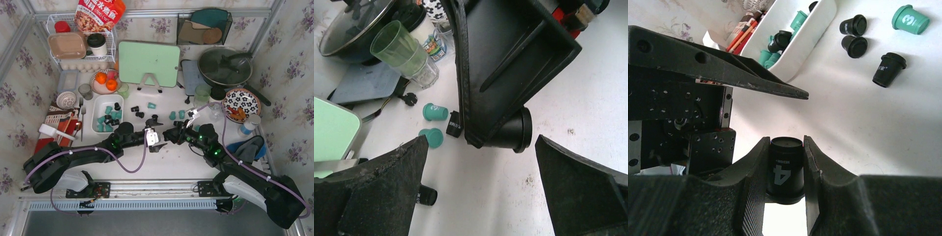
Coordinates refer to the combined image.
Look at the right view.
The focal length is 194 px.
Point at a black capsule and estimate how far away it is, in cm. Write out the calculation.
Pixel: (785, 172)
Edge pixels: (785, 137), (785, 204)
Size in the image = 204 - 137 = 67 px
Actual size ≈ 4.5 cm
Depth = focal length * actual size / size in the image = 194 * 4.5 / 67 = 13.0 cm
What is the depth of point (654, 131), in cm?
14.6
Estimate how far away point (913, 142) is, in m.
0.239
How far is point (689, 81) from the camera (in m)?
0.151
